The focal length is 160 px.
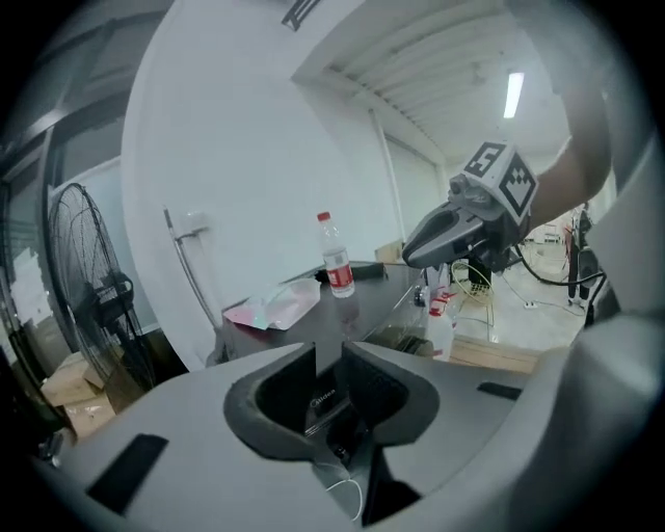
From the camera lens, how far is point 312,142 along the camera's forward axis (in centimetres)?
99.3

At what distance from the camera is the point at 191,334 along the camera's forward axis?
59.0cm

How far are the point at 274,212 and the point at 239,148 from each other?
44.6 cm

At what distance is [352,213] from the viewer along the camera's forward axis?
1309 mm

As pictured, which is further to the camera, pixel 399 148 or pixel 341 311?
pixel 399 148

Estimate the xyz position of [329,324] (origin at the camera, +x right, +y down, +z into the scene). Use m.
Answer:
(-0.003, 0.122, 0.317)

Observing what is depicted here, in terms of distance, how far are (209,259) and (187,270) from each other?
0.12 m

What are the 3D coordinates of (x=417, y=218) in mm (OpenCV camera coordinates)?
(1532, -858, 2537)

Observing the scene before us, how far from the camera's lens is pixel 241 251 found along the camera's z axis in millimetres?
782

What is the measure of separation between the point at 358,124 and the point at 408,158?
5.266 feet

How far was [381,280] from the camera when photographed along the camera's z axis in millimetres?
466

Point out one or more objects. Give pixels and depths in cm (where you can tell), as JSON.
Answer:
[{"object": "red-labelled water bottle", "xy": [338, 260]}, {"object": "pale plastic bag", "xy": [273, 304], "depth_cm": 32.7}]

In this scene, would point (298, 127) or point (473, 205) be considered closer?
point (473, 205)

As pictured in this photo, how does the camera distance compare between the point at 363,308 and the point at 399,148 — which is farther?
the point at 399,148

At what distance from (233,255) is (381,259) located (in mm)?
1366

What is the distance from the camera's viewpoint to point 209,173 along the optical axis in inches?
24.56

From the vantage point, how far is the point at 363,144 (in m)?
1.36

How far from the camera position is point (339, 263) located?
39.0cm
